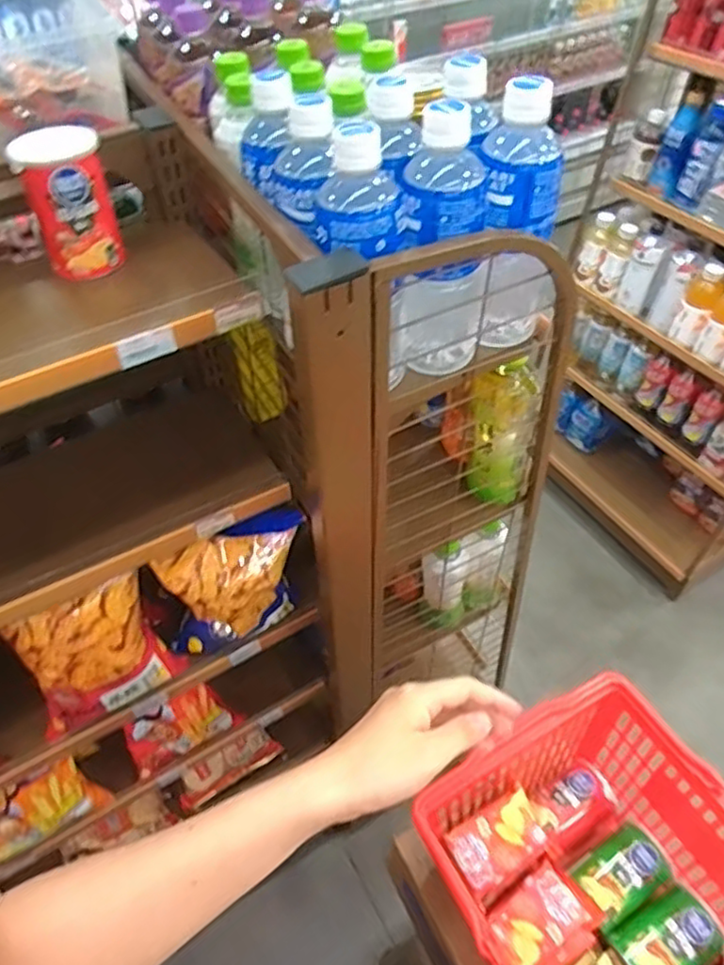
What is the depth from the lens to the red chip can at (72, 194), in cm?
62.2
